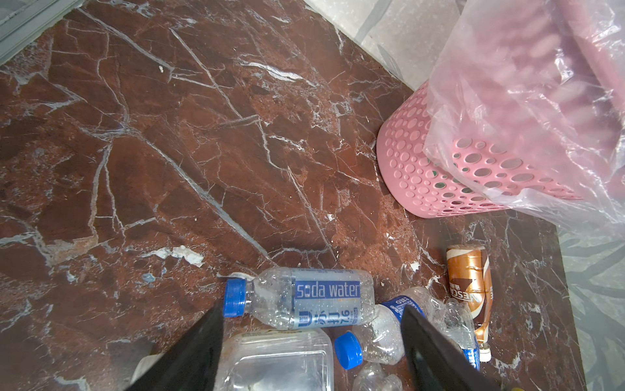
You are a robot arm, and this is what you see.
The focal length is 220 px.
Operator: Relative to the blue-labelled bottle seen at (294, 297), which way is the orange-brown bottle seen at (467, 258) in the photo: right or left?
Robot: right
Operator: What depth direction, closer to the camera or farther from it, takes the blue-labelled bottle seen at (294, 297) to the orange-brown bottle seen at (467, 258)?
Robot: farther
